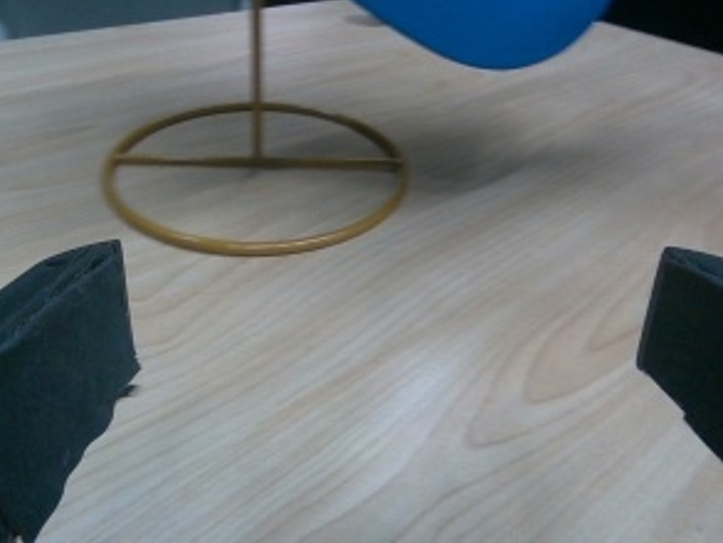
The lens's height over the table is 14.4cm.
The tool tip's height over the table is 7.0cm.
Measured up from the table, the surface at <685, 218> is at 0.0cm.
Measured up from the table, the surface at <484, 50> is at 8.0cm.
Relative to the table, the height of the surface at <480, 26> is 8.8cm.
